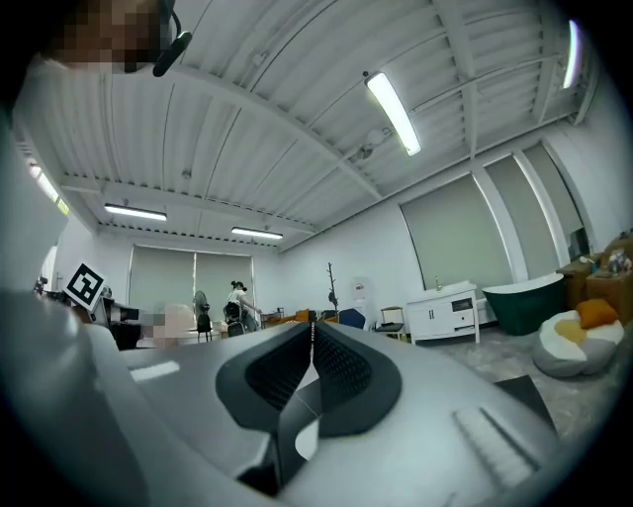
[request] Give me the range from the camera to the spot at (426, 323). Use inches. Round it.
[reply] 66 inches.
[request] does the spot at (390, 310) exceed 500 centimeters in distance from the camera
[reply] no
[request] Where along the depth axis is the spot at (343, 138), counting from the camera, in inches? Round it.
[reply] Approximately 64 inches.
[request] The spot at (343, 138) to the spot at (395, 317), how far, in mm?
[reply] Somewhere around 2732 millimeters.
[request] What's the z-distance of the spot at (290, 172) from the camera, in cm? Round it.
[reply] Roughly 210 centimeters.
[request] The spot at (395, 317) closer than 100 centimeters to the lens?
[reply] no
